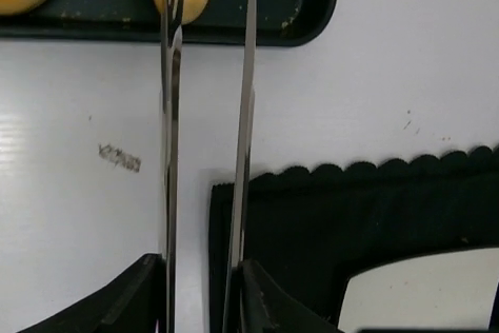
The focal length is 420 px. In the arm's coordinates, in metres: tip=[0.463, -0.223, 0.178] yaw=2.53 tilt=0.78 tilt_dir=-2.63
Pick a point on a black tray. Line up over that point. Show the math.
Black tray: at (101, 1)
Spot straight below the gripper: (119, 202)
Gap right in the image ~ -0.008 m
Gap up in the image ~ 0.130 m
Image right, in the arm's axes = (cos(yaw), sin(yaw)) = (cos(2.53), sin(2.53)) = (-0.819, 0.574)
Image up, in the arm's axes = (-sin(yaw), cos(yaw)) = (-0.574, -0.819)
Move = gap right * image right + gap up * image up = -0.008 * (-0.819, 0.574) + 0.130 * (-0.574, -0.819) = (-0.068, -0.111) m
Target = tip + move = (0.463, -0.223) + (-0.068, -0.111) = (0.395, -0.334) m
Distance to move = sqrt((-0.068)**2 + (-0.111)**2) = 0.130 m
Lined up before moving (within 0.02 m)? 0.130 >= 0.02, so no
